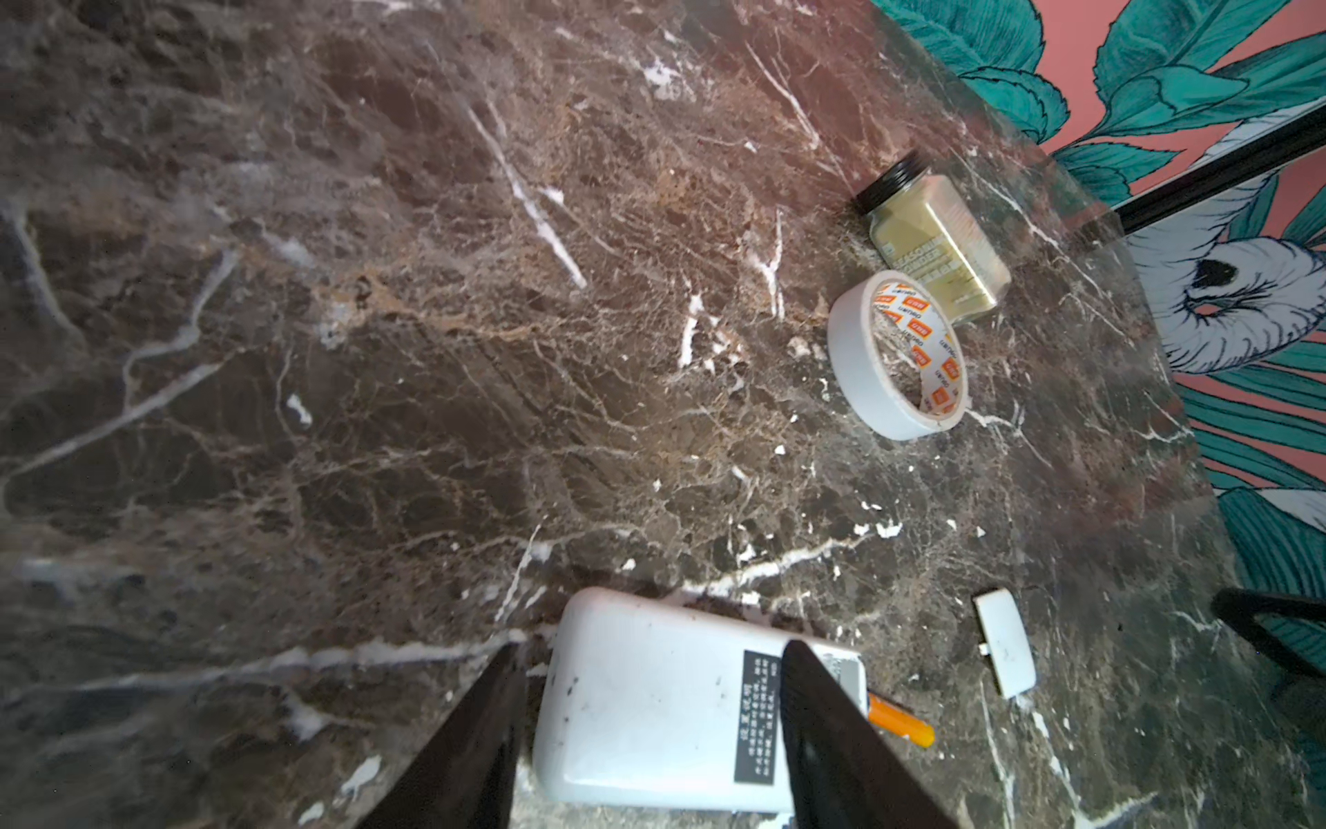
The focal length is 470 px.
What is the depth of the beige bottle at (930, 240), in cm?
28.4
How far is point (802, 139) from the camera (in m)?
0.313
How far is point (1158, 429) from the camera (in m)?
0.483
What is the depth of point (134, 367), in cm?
12.5
